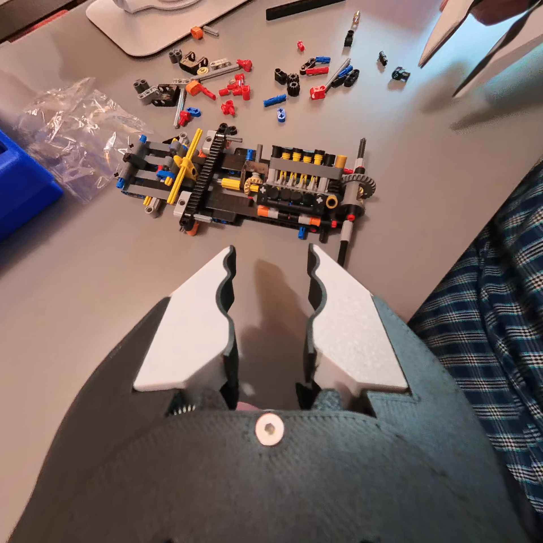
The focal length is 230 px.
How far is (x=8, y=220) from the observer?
18.7 centimetres

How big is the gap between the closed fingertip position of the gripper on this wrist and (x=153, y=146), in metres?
0.16

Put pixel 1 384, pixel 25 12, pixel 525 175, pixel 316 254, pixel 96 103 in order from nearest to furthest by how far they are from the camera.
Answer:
1. pixel 316 254
2. pixel 1 384
3. pixel 525 175
4. pixel 96 103
5. pixel 25 12

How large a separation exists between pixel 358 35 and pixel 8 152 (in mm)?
353

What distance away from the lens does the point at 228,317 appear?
0.270 ft

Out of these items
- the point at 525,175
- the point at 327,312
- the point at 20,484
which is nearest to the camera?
the point at 327,312

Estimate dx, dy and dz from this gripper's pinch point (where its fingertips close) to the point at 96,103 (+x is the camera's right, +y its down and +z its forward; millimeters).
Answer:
(-190, -167, 96)

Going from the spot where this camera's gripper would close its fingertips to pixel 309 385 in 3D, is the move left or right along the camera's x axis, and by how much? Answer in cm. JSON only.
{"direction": "right", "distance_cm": 2.4}

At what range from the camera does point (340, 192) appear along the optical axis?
0.18 m

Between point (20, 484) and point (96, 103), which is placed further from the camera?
point (96, 103)

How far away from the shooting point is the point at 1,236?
193mm

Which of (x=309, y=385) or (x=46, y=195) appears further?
(x=46, y=195)

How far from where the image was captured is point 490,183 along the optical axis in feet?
0.61

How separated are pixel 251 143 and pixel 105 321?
0.649ft

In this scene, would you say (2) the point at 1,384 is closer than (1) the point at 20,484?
No

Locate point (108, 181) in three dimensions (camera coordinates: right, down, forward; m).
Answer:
(-0.153, -0.085, 0.214)

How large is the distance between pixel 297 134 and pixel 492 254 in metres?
0.20

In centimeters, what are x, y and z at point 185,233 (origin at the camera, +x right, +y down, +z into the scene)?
(-7.2, -3.2, 19.1)

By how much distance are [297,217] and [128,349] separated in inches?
5.33

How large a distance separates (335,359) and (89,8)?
20.89 inches

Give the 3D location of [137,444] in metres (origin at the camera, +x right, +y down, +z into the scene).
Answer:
(-0.028, 0.036, 0.047)

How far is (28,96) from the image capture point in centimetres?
26.6

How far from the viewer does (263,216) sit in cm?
17.9

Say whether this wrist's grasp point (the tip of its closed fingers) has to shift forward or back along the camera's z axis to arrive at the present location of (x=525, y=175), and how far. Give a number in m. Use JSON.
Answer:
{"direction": "forward", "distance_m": 0.035}

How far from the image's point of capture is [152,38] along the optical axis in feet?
0.92

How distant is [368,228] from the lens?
181 mm

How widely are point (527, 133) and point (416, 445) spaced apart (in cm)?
28.9
